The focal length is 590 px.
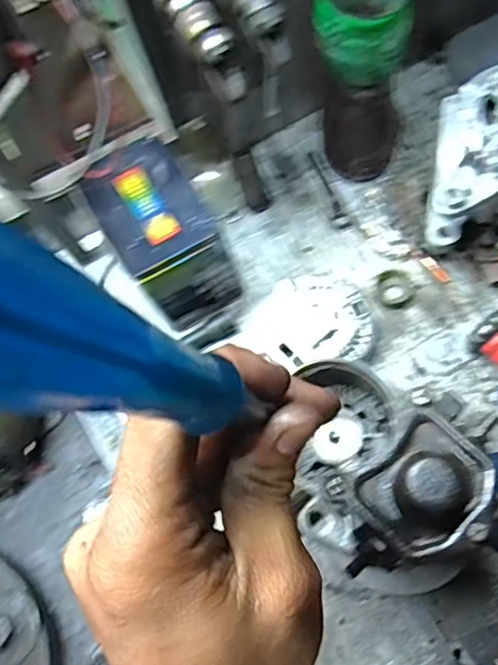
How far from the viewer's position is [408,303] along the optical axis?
59.9 centimetres

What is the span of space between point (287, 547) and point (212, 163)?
58.6 centimetres

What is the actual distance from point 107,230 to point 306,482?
299 mm

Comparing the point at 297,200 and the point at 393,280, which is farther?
the point at 297,200

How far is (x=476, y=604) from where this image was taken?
0.48 metres

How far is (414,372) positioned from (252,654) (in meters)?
0.44

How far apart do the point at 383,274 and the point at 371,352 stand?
8.4 cm

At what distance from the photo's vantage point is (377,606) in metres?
0.50

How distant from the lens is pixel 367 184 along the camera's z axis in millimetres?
648

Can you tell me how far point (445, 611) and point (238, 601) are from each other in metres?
0.40

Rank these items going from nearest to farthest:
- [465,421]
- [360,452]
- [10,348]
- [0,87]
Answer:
1. [10,348]
2. [360,452]
3. [0,87]
4. [465,421]

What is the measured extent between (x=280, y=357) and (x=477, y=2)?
1.625ft

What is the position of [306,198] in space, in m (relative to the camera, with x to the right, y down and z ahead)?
(0.069, -0.145, 0.666)

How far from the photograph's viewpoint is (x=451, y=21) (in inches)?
27.68

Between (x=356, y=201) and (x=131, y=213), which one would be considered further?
(x=356, y=201)

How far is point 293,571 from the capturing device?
17.8 centimetres

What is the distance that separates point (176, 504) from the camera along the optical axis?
166 mm

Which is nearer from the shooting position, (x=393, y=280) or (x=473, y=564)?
(x=473, y=564)

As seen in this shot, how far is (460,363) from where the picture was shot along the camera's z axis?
1.863ft

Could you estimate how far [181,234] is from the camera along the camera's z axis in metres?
0.53

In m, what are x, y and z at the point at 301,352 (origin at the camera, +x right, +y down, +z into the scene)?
(0.053, 0.021, 0.561)

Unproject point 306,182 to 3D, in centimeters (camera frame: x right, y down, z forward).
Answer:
(6.9, -16.5, 67.4)

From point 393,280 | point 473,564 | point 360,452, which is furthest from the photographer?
point 393,280
